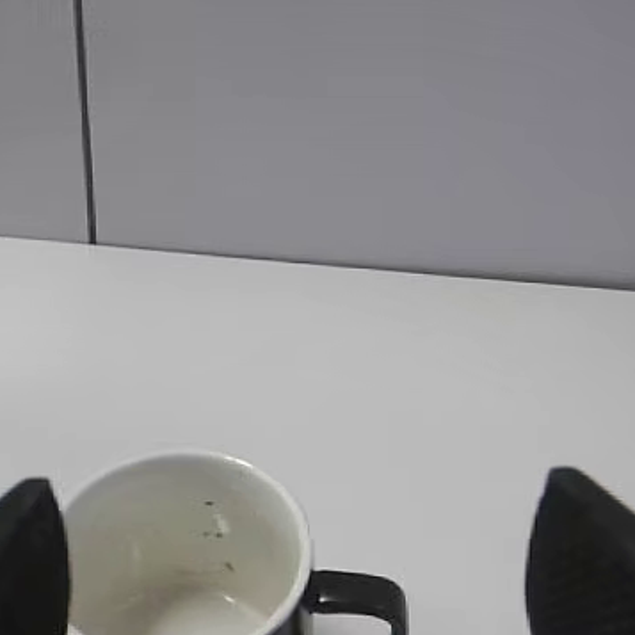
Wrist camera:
alignment move for the mug at pixel (184, 626)?
Left by 0.043 m / down by 0.154 m.
How far away along the pointing direction is the mug at pixel (184, 626) from the gripper fingertips?
0.161 m.
